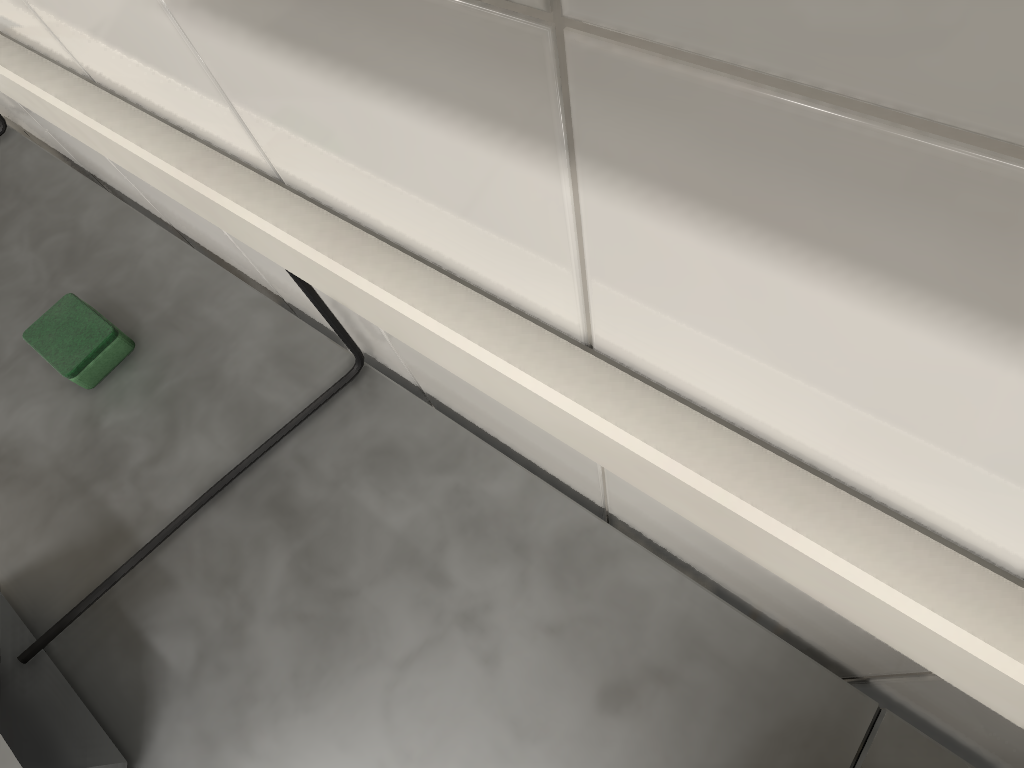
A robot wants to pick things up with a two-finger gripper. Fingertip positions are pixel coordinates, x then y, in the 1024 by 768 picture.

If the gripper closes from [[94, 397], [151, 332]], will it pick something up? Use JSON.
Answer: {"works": false, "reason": "slips"}

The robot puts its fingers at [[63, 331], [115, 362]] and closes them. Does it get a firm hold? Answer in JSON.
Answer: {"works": false, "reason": "finger_hits_object"}

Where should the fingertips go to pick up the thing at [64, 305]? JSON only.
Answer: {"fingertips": [[52, 374], [118, 314]]}

